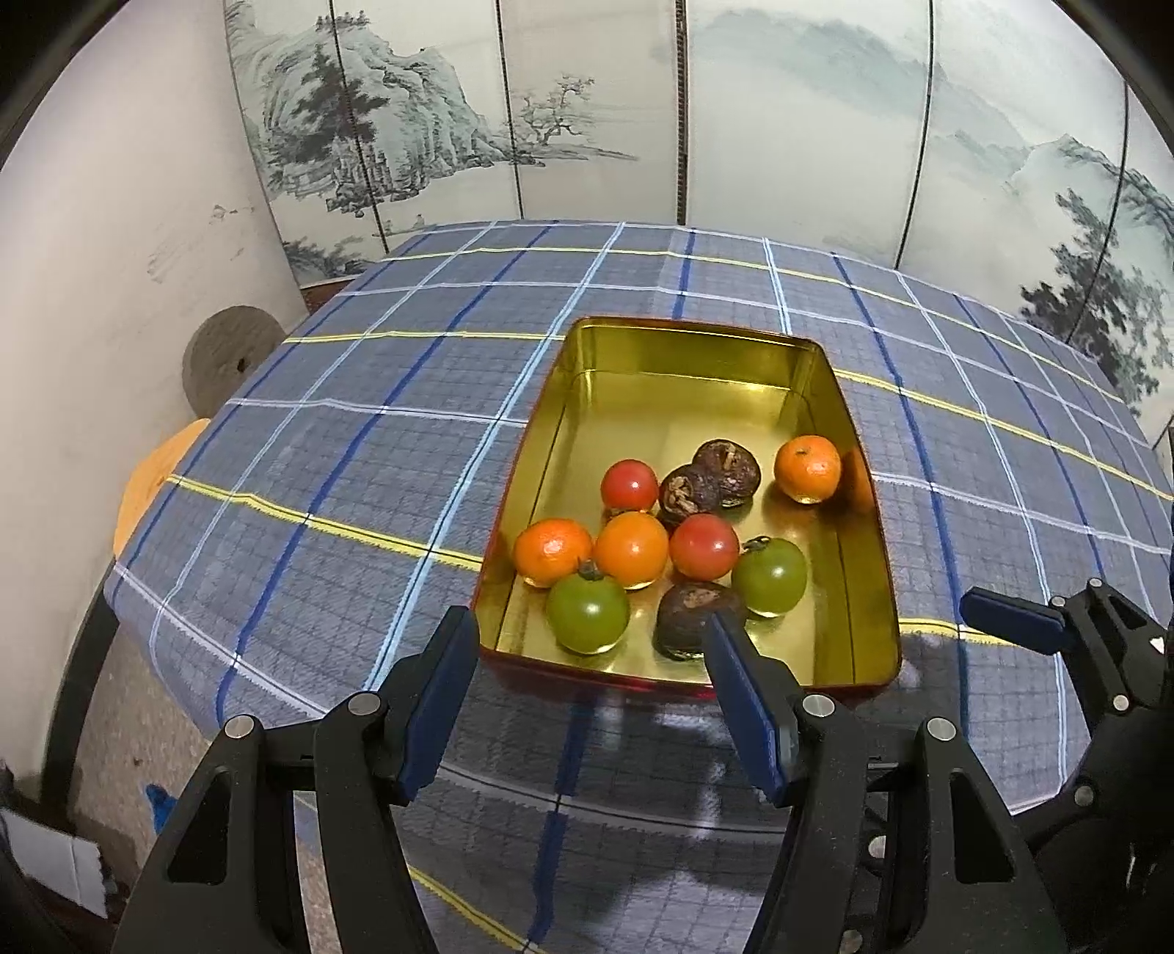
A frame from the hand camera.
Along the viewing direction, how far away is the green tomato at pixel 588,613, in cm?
I'd estimate 18.3 cm.
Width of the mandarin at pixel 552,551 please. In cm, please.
roughly 3.7 cm
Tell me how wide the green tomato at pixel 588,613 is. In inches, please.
My estimate is 1.4 in.
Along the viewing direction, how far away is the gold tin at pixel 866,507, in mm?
Depth: 194 mm.
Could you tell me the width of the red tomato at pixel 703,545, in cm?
It's about 3.3 cm across.
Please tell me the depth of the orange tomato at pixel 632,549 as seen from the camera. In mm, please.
The orange tomato at pixel 632,549 sits about 204 mm away.
